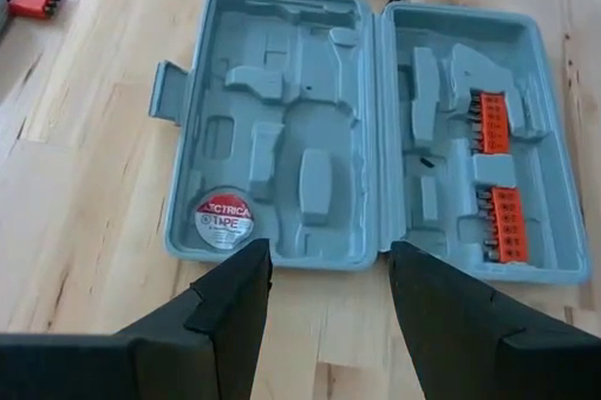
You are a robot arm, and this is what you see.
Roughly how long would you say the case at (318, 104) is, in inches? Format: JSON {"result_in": 10.2}
